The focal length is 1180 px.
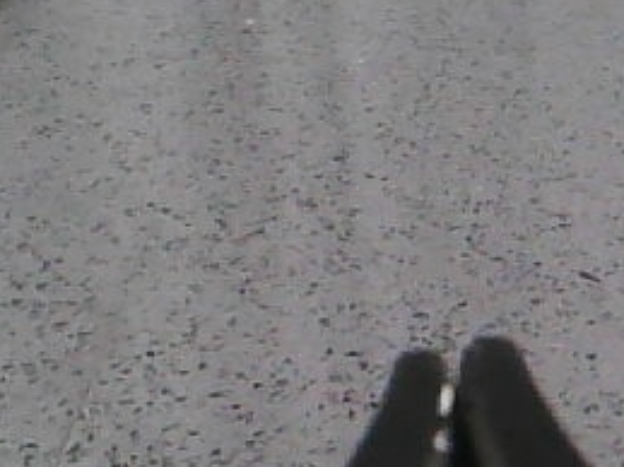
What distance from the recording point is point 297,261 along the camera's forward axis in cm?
32.6

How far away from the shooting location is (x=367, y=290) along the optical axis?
316 millimetres

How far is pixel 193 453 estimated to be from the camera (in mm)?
269

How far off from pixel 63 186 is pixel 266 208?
60 millimetres

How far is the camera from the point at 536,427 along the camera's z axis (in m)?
0.095

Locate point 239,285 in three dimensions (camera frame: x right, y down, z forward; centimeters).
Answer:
(-1.9, 1.3, 31.8)

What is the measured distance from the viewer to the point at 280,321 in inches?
12.01

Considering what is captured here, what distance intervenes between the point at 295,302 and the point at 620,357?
8.4 cm

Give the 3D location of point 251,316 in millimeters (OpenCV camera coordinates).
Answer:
(-15, 21, 307)

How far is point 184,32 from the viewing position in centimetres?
44.5

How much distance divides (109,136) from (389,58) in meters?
0.107

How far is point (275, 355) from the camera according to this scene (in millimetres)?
295

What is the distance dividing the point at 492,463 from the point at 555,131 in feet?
1.006

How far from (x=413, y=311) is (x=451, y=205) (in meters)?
0.051

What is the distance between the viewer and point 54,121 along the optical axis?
39.0 cm

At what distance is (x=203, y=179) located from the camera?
0.361m

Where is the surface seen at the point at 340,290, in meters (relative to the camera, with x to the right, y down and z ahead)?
(0.008, 0.015, 0.316)
